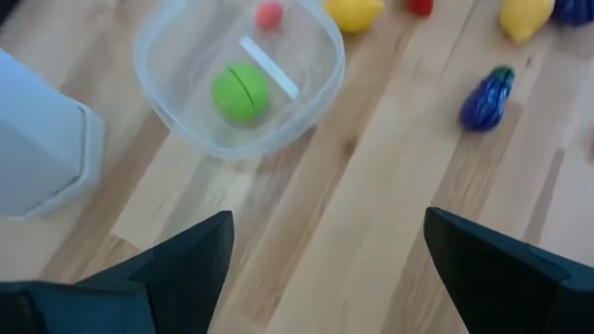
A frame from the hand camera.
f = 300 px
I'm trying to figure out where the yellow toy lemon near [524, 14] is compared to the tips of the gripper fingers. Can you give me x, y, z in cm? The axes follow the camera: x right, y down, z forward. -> 21.0, -17.1, 18.1
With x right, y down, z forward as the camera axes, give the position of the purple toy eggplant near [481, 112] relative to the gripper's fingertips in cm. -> 15.7, -7.2, 16.5
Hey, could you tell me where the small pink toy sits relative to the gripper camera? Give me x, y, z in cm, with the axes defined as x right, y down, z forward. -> -3.4, -14.9, 30.6
